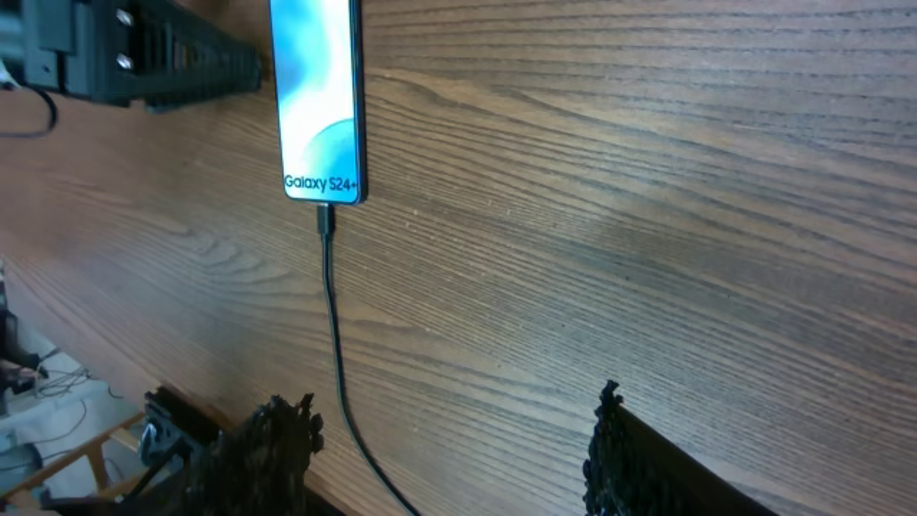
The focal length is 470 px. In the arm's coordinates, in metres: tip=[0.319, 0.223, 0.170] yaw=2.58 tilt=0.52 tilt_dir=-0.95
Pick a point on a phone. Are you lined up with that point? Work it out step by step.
Phone: at (313, 23)
Where the gripper would land: (612, 252)
Gap right in the picture ≈ -0.197 m
Gap up in the picture ≈ 0.131 m
Picture right, in the arm's axes = (cos(yaw), sin(yaw)) = (cos(2.58), sin(2.58)) = (-0.846, 0.533)
Picture up, in the arm's axes = (-sin(yaw), cos(yaw)) = (-0.533, -0.846)
Move = gap right × picture right + gap up × picture up = -0.197 × (-0.846, 0.533) + 0.131 × (-0.533, -0.846) = (0.097, -0.216) m
New position = tip + move = (0.319, 0.223) + (0.097, -0.216) = (0.416, 0.007) m
Distance to move = √(0.097² + (-0.216)²) = 0.237 m
Lined up (within 0.02 m)? 0.237 ≥ 0.02, so no
